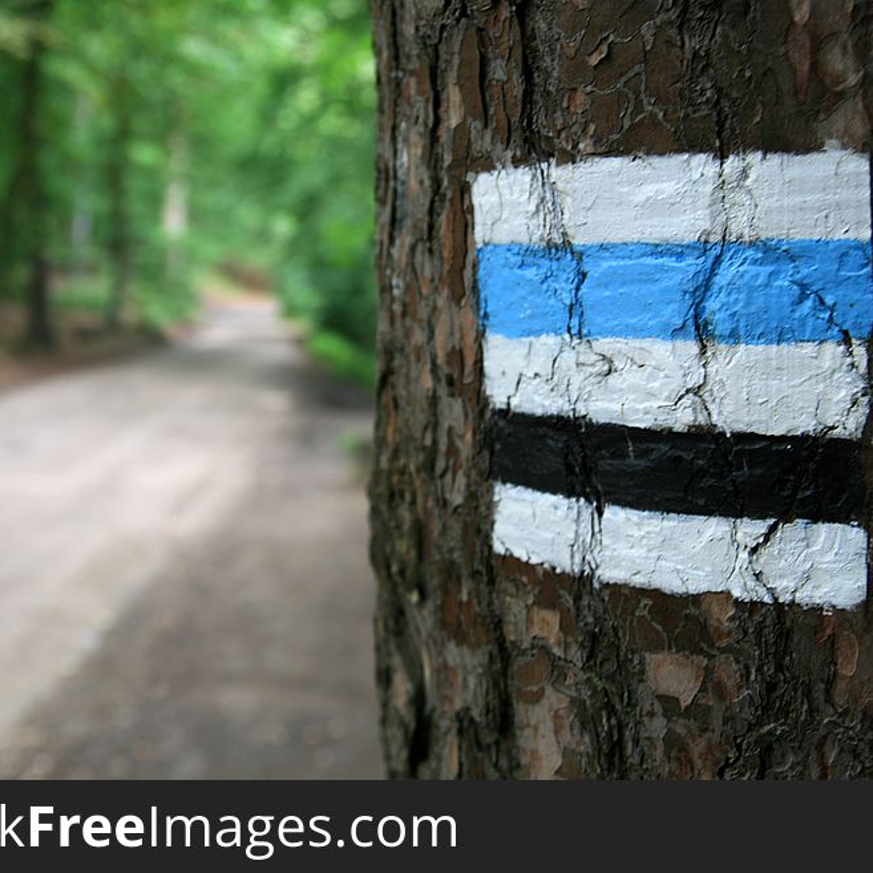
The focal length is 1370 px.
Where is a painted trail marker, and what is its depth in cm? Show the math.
Location: (679, 370)
Edge pixels: (639, 158), (739, 597)
Apparent span = √((739 − 639)² + (597 − 158)²) = 450 px
Physical span ≈ 16.0 cm
Distance = focal length × physical span ÷ apparent span = 1370 × 16.0 ÷ 450 = 48.7 cm
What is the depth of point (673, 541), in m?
0.497
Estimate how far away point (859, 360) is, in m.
0.470
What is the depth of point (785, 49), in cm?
46.1
